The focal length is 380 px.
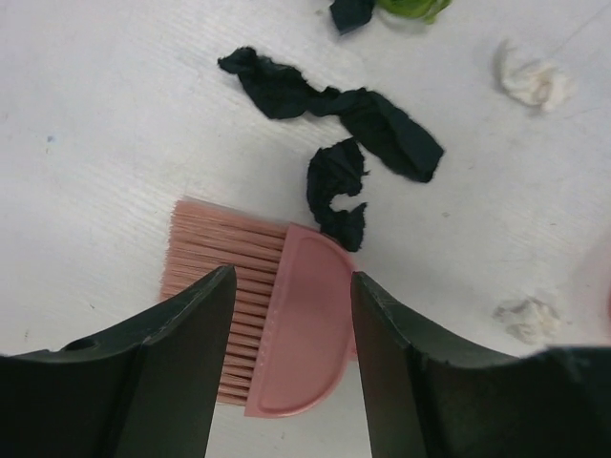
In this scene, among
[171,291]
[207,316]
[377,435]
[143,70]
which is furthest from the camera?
[171,291]

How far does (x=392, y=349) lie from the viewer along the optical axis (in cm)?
7.7

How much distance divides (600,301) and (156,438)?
0.856 feet

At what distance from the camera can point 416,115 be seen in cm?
19.9

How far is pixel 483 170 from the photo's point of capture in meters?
0.21

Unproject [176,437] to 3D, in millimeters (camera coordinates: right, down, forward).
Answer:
(-30, 48, 88)

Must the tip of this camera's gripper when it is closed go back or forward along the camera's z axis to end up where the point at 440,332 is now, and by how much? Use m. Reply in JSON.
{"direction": "back", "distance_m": 0.064}

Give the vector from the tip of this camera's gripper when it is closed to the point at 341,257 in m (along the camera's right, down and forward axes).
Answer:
(0.026, -0.004, 0.061)

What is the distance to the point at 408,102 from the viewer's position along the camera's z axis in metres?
0.20

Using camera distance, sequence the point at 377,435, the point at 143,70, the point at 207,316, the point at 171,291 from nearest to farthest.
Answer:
the point at 377,435 < the point at 207,316 < the point at 143,70 < the point at 171,291

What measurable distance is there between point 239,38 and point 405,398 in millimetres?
182

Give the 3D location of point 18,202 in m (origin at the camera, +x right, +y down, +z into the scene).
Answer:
(-0.154, -0.017, 0.201)

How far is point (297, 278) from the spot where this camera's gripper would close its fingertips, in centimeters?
6.4

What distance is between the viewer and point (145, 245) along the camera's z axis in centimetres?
20.9

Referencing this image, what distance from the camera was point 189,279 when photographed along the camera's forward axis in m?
0.21

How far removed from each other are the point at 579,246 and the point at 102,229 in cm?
27.5

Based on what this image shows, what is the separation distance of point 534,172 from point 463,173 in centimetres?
4.1

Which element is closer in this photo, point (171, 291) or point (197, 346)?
point (197, 346)

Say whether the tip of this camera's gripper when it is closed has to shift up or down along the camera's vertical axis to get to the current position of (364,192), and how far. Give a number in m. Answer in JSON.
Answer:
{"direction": "up", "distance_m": 0.040}

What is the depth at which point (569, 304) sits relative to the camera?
22.8cm

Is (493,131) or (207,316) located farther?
(493,131)

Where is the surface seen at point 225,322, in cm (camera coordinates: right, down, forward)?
(-2.8, 3.3, 13.7)

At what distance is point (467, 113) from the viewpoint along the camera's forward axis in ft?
0.66

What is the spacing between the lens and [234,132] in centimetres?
19.7

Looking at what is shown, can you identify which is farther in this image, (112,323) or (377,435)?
(112,323)

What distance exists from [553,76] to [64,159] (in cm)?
25.6

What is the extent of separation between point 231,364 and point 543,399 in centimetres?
20.9
